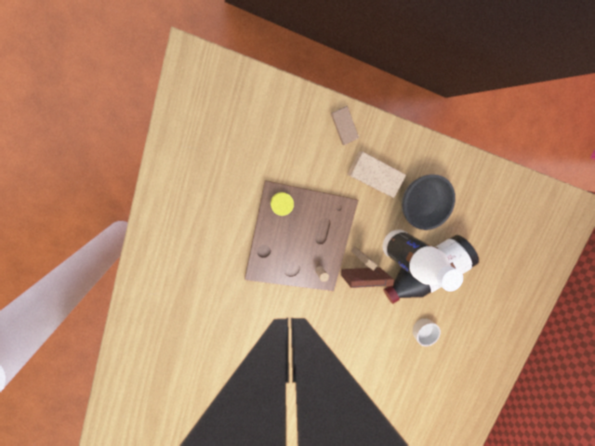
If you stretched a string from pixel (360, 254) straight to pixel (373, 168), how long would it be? 0.137 m
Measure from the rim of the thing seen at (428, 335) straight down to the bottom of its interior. 0.019 m
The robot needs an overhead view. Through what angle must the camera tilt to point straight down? 19 deg
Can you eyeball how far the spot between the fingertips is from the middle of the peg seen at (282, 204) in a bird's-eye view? 0.062 m
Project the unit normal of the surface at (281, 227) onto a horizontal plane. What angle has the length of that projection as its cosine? 90 deg
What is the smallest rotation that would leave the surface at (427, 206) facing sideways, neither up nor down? 90 deg
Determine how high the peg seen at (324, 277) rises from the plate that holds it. 0.029 m
